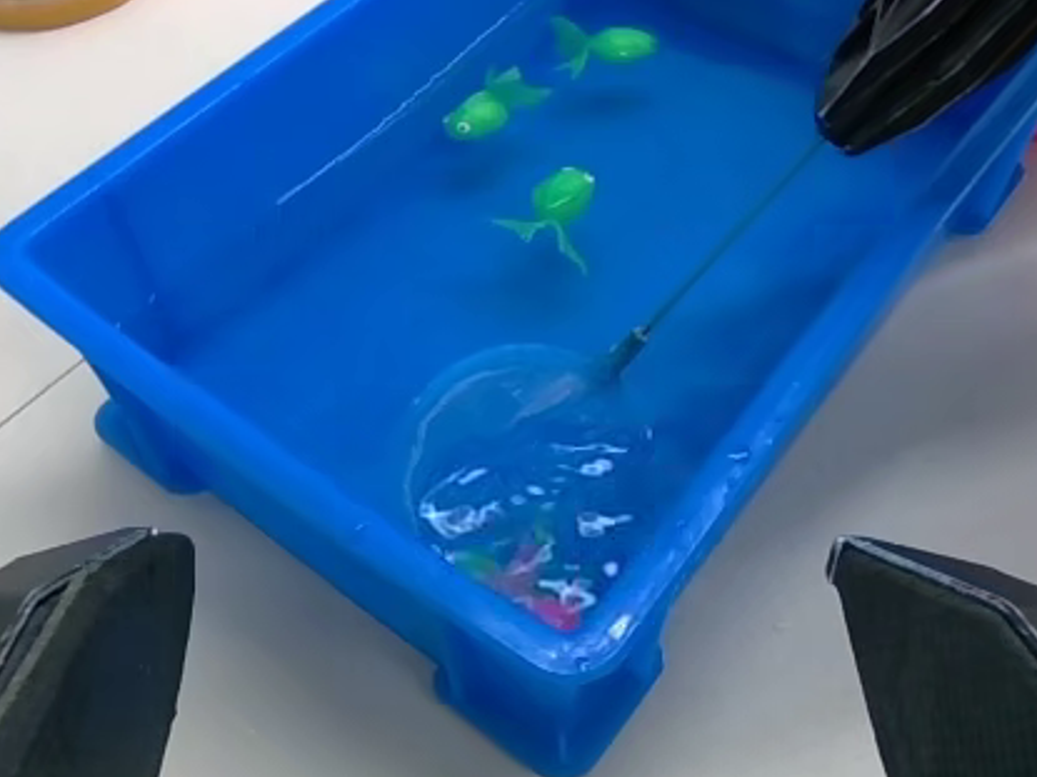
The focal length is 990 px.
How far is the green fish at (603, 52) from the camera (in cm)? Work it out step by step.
Real span ≈ 3.0 cm
Opposite edges: (559, 45), (643, 59)
Span in the image = sqrt((643 - 559)^2 + (59 - 45)^2) = 85 px
Depth = focal length * real span / span in the image = 990 * 3.0 / 85 = 34.9 cm
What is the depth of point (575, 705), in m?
0.204
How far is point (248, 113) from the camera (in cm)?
26.6
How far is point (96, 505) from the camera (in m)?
0.272
